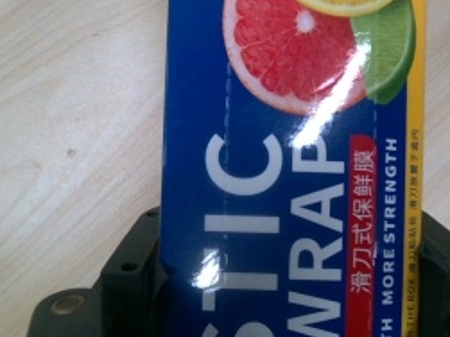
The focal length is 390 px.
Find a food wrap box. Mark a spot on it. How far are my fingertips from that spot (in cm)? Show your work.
Where the fingertips would meet: pixel (275, 232), depth ≈ 11.4 cm
Food wrap box: pixel (291, 214), depth ≈ 7.7 cm
Ahead = object depth − fingertip depth = 7.7 − 11.4 = -3.7 cm
Right of the fingertips ≈ 0.0 cm
Down from the fingertips ≈ -0.6 cm
Straight-line distance = √(ahead² + right² + down²) = √((-3.7)² + 0.0² + (-0.6)²) = 3.7 cm
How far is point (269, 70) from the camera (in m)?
0.079
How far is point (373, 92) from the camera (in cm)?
7.9
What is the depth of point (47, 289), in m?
0.169
